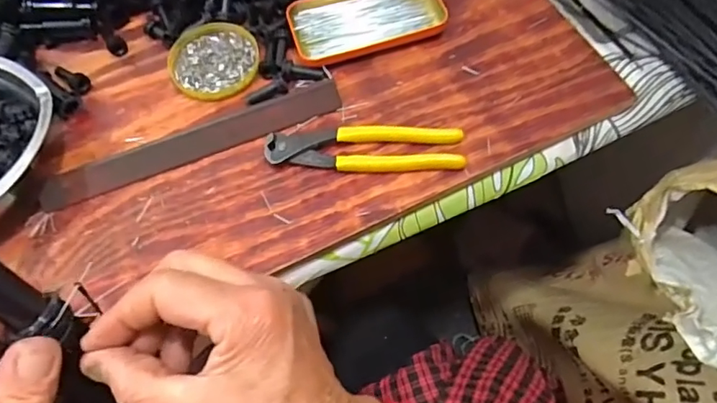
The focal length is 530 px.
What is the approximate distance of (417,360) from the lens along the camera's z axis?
21.79 inches

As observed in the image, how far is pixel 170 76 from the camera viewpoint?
0.500 m

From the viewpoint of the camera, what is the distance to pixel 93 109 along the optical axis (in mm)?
498

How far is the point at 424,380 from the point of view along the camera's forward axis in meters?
0.540

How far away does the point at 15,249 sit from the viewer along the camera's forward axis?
1.419ft

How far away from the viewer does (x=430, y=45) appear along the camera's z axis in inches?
20.14

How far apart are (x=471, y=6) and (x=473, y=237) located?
0.697 metres

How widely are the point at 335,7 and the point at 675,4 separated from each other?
327mm

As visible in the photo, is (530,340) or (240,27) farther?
(530,340)

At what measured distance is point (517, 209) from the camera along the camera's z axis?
1.128 meters

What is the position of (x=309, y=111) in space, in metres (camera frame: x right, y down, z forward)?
(-0.044, -0.081, 0.476)

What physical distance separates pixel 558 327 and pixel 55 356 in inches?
28.58

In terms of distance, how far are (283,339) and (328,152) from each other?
0.829ft

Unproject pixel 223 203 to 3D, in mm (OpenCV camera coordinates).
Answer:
(-113, 2, 443)

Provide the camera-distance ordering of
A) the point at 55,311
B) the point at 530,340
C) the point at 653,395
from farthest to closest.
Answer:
the point at 530,340
the point at 653,395
the point at 55,311

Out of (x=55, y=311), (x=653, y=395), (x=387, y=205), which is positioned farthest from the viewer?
(x=653, y=395)

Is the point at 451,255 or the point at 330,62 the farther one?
the point at 451,255

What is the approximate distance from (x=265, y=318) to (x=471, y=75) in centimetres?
34.8

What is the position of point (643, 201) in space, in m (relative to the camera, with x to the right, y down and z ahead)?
(0.317, 0.000, 0.588)

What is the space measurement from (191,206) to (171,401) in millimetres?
245

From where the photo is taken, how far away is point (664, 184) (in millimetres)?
551

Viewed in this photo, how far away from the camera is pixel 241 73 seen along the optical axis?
49.9cm

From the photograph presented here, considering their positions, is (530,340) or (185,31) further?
(530,340)
